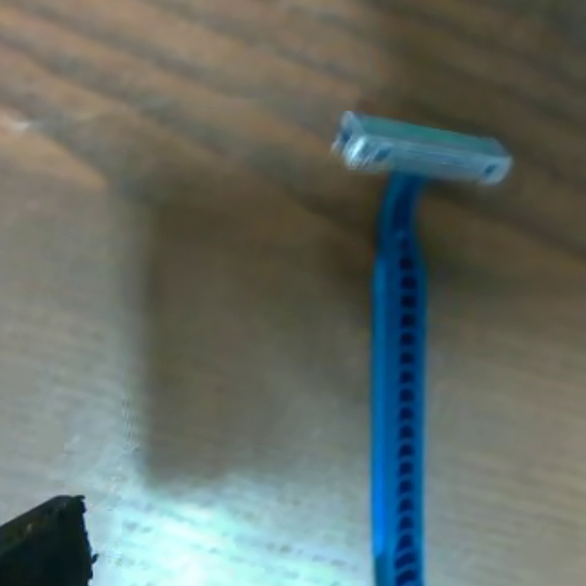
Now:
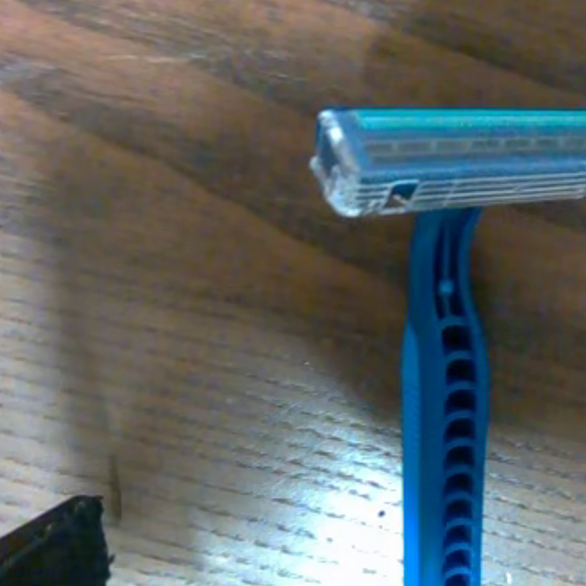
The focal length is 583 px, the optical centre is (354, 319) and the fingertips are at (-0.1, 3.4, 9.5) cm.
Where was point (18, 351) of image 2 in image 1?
[118, 278]
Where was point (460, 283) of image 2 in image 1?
[409, 231]
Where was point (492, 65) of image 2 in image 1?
[424, 116]
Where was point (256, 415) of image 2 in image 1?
[277, 326]
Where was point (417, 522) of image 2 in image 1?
[381, 400]
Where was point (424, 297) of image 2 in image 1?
[388, 237]
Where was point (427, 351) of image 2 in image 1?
[390, 270]
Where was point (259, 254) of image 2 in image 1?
[287, 218]
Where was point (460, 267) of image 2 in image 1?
[409, 220]
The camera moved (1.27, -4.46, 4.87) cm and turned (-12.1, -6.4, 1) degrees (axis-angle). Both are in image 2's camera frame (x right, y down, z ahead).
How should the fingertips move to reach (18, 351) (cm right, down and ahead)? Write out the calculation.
Match in image 1: (118, 278)
Lens distortion: small
Without the rotation = (118, 278) rotated by (12.1, 6.4, -1) degrees = (182, 158)
Shift in y = 158 - 351 = -193 px
Pixels from centre = 158 - 319 = -161 px
Depth = (focal length * move down - pixels from centre * move ahead) / shift = (583 * (-4.46) - (-161) * 4.87) / (-193) = (-2600.18 - (-784.07)) / (-193) = -1816.11 / (-193) = 9.4 cm
Right of the camera = (x - centre x) * depth / focal length = (18 - 354) * 9.4 / 583 = -5.4 cm
Down from the camera = (y - centre y) * depth / focal length = (351 - 319) * 9.4 / 583 = 0.5 cm
Offset = (right, down, depth) - fingertips = (-5.4, 0.5, 9.4) - (-0.1, 3.4, 9.5) = (-5.3, -2.9, -0.1) cm
Between the fingers? no
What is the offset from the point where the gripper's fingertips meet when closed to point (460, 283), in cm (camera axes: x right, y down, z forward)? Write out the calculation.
Match in image 1: (409, 231)
Lens distortion: small
Without the rotation = (409, 231) rotated by (12.1, 6.4, -1) degrees = (478, 94)
Shift in y = 94 - 283 = -189 px
Pixels from centre = 94 - 319 = -225 px
Depth = (focal length * move down - pixels from centre * move ahead) / shift = (583 * (-4.46) - (-225) * 4.87) / (-189) = (-2600.18 - (-1095.75)) / (-189) = -1504.43 / (-189) = 8.0 cm
Right of the camera = (x - centre x) * depth / focal length = (460 - 354) * 8.0 / 583 = 1.5 cm
Down from the camera = (y - centre y) * depth / focal length = (283 - 319) * 8.0 / 583 = -0.5 cm
Offset = (right, down, depth) - fingertips = (1.5, -0.5, 8.0) - (-0.1, 3.4, 9.5) = (1.6, -3.9, -1.5) cm
Between the fingers? no
